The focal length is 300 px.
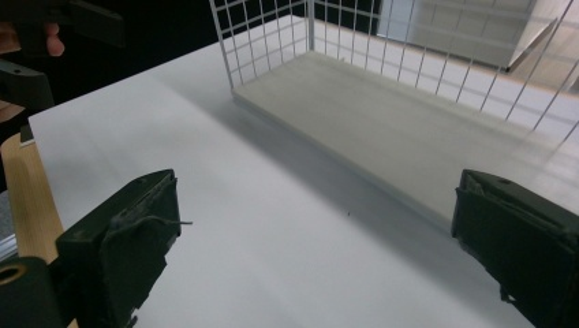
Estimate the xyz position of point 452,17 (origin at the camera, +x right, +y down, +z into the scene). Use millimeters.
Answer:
(855, -768, 1529)

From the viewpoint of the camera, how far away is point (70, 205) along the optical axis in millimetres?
295

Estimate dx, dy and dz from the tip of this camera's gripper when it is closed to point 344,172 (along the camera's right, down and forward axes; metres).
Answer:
(0.047, 0.000, 0.182)

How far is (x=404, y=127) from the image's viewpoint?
1.021 ft

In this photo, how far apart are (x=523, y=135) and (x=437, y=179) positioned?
0.359 feet

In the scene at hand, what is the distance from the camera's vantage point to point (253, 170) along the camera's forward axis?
0.310 meters

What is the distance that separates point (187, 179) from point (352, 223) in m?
0.173

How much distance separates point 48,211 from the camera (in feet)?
1.050

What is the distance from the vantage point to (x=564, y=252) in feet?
0.200

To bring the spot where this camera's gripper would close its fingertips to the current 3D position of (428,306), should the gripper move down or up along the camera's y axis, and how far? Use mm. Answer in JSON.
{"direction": "down", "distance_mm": 88}

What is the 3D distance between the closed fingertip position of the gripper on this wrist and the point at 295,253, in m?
0.140

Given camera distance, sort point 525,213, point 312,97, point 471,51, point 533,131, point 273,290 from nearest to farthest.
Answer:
1. point 525,213
2. point 273,290
3. point 533,131
4. point 312,97
5. point 471,51

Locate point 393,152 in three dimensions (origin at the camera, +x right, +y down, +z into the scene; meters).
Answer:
(0.102, -0.012, 0.286)

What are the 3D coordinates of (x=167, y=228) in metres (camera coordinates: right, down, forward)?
(-0.032, 0.017, 0.079)

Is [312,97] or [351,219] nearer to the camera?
[351,219]

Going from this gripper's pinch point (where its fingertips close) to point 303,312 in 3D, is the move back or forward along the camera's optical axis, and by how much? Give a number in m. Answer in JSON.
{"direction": "forward", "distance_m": 0.093}

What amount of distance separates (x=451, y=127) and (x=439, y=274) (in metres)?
0.159

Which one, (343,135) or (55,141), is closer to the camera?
(343,135)

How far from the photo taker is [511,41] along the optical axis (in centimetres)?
137.3

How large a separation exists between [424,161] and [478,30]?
1597 mm

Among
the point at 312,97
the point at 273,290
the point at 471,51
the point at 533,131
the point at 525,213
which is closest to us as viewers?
the point at 525,213

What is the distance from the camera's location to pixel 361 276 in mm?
219

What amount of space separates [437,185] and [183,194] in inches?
9.32

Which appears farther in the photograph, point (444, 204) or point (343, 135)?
point (343, 135)

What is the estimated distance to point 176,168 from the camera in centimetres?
32.2

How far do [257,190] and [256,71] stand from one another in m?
0.230

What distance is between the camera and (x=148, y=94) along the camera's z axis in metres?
0.440
